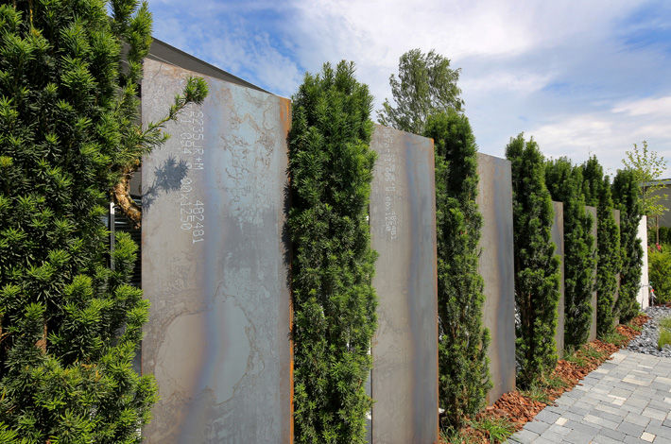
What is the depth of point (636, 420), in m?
4.191
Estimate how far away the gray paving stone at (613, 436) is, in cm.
386.1
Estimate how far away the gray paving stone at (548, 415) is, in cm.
422.7
